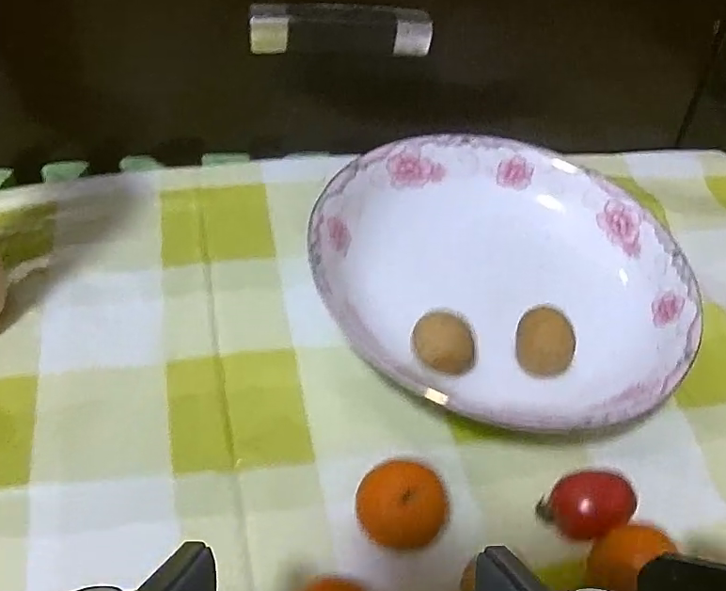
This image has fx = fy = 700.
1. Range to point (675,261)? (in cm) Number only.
32.7
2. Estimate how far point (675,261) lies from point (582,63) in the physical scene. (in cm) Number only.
13.5
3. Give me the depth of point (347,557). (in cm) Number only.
24.0
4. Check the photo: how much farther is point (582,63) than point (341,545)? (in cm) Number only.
14.3
